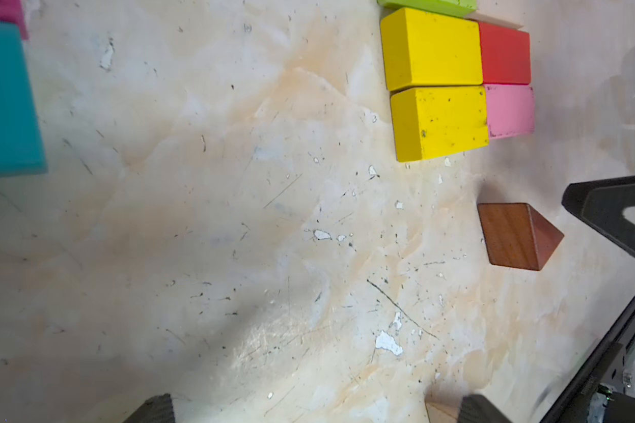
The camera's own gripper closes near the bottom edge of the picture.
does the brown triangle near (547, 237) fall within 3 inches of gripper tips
No
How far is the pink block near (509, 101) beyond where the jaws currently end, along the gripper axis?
Around 5.8 inches to go.
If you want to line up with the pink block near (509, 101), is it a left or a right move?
It's right for the pink block near (509, 101).
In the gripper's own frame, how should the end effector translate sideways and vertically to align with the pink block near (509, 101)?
It's 4.6 inches to the right and 2.3 inches up in the gripper's frame.
